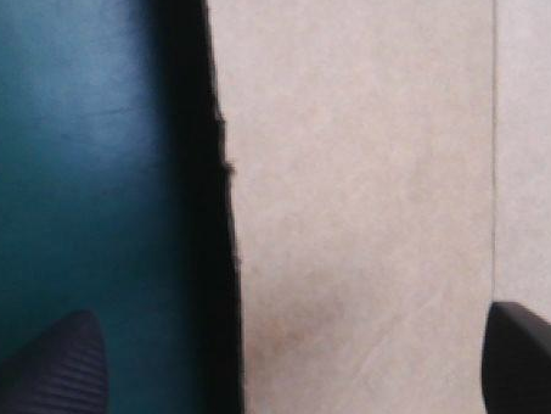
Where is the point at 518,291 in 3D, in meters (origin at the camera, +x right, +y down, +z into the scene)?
(0.080, 0.028, 0.197)

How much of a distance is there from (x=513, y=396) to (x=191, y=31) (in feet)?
0.326

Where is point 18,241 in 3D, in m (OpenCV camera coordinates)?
(-0.054, 0.007, 0.130)

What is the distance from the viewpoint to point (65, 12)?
125 millimetres

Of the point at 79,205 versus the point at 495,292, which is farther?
the point at 495,292

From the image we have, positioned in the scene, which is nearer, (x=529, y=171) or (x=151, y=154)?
(x=151, y=154)

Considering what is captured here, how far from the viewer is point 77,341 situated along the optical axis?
106mm

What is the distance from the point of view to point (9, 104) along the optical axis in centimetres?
12.4

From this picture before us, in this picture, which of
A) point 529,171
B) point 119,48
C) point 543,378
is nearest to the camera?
point 543,378

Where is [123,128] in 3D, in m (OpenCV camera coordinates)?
(-0.034, -0.017, 0.134)

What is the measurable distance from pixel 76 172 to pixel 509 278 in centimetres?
13.7

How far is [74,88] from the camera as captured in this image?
128 mm

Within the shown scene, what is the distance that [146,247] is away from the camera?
14.1cm

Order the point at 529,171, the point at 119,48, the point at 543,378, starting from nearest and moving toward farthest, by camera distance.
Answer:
the point at 543,378 → the point at 119,48 → the point at 529,171

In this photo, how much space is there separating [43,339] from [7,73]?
0.179 ft

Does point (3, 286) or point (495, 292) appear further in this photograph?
point (495, 292)

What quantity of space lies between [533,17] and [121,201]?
0.434ft

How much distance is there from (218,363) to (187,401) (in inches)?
0.46

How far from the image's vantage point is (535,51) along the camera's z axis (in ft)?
0.597

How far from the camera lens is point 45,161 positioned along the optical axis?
0.423ft

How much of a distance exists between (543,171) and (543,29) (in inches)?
1.74

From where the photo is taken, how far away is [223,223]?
0.148 meters

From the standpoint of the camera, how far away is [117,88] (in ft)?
0.432
